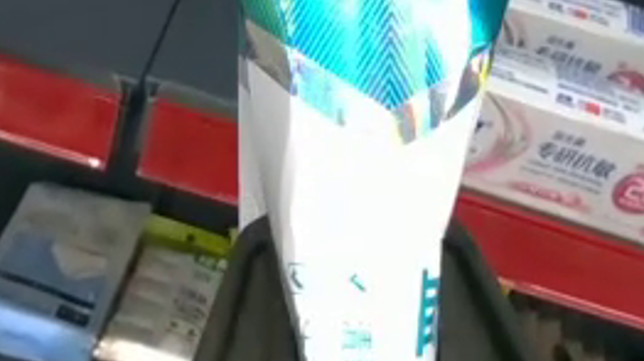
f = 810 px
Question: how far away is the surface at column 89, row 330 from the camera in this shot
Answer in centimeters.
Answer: around 72.8 cm

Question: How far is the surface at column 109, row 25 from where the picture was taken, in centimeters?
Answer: around 42.7 cm

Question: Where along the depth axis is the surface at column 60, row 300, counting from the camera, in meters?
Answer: around 0.740 m

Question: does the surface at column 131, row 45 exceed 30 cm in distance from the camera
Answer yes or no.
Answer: yes

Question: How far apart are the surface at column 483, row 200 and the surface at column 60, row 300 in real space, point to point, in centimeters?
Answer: around 46.9 cm

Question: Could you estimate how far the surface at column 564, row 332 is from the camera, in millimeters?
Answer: around 887 mm

